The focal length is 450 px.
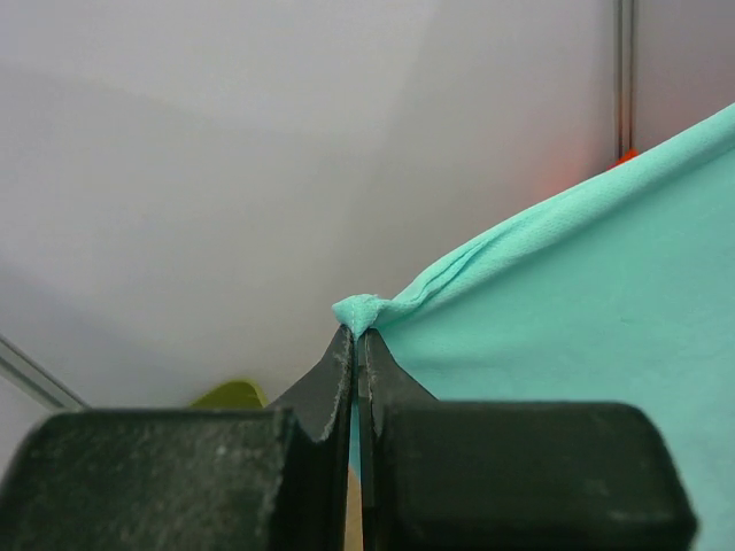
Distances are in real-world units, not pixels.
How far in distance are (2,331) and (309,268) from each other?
1.476 feet

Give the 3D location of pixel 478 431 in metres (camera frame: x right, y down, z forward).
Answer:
(0.008, 0.011, 0.033)

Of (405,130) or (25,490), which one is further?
(405,130)

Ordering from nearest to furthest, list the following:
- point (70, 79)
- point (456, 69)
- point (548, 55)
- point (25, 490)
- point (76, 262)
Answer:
1. point (25, 490)
2. point (70, 79)
3. point (76, 262)
4. point (456, 69)
5. point (548, 55)

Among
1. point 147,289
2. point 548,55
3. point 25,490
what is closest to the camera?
point 25,490

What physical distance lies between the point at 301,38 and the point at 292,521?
0.693 metres

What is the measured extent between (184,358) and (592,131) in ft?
3.108

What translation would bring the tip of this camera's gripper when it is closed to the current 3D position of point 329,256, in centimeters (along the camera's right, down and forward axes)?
(-6.7, -5.6, 65.8)

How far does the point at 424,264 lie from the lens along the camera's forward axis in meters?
0.922

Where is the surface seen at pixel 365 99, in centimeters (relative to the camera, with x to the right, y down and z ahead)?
(-0.4, -28.2, 71.0)

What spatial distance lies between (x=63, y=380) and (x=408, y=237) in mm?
623

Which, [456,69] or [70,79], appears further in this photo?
[456,69]

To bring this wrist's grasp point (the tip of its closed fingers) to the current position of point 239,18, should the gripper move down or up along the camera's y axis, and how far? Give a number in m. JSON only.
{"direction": "up", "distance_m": 0.355}

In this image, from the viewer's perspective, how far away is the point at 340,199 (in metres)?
0.767

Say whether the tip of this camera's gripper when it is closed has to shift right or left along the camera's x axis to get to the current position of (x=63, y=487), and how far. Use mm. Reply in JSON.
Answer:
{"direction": "left", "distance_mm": 17}

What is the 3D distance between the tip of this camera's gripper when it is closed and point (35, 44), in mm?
581

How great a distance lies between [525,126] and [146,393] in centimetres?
85.5

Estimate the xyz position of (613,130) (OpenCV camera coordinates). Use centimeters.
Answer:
(55.4, -33.4, 100.9)

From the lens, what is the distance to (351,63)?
2.215ft

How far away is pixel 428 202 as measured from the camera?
0.858 m

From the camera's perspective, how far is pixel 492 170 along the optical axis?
35.23 inches

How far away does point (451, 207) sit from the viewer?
888 millimetres

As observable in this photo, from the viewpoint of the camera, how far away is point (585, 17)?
83.4cm

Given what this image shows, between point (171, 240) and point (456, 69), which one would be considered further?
point (456, 69)

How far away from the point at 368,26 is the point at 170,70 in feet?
0.944

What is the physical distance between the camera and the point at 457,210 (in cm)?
89.9

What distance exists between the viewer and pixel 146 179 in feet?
2.017
